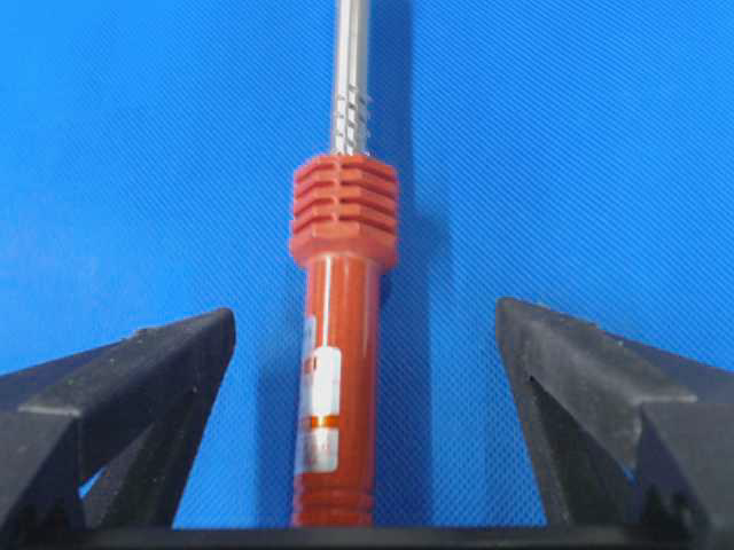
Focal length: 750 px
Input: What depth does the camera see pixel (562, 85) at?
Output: Roughly 6.2 in.
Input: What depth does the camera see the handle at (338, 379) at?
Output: Roughly 5.0 in.
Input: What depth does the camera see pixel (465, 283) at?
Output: Roughly 5.8 in.
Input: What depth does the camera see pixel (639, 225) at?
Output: Roughly 5.6 in.
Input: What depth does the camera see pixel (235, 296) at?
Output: Roughly 6.0 in.
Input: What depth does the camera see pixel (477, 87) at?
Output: Roughly 6.4 in.
